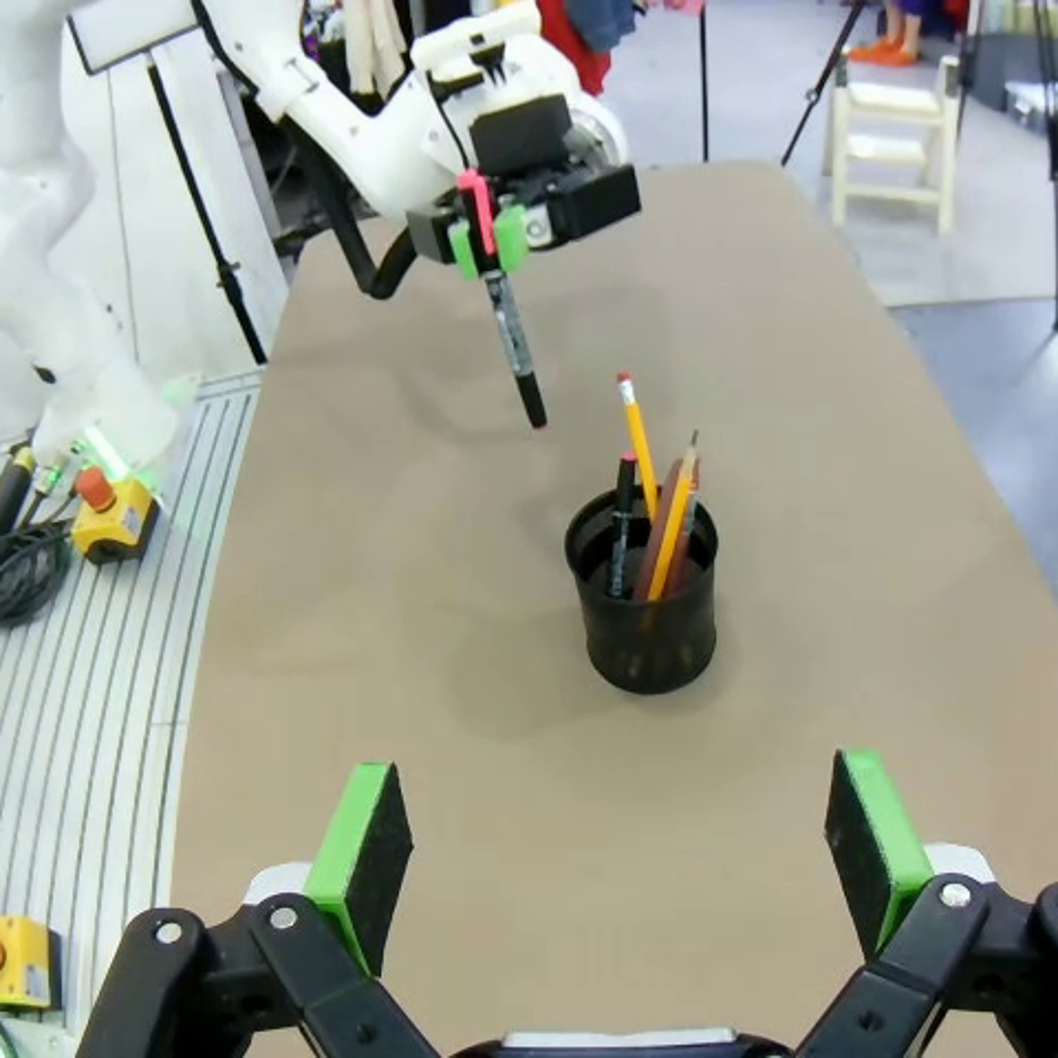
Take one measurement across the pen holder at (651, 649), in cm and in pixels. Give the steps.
Actual size ≈ 12.1 cm
Edges: (641, 488), (641, 693)
Size in pixels = 693 − 488 = 205 px
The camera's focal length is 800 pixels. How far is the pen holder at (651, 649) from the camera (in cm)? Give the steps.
Distance = focal length × actual size ÷ size in pixels = 800 × 12.1 ÷ 205 = 47.2 cm
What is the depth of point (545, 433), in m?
0.636
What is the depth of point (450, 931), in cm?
39.8
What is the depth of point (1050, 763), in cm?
41.7
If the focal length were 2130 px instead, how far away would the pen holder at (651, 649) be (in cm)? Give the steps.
Distance = focal length × actual size ÷ size in pixels = 2130 × 12.1 ÷ 205 = 125.7 cm
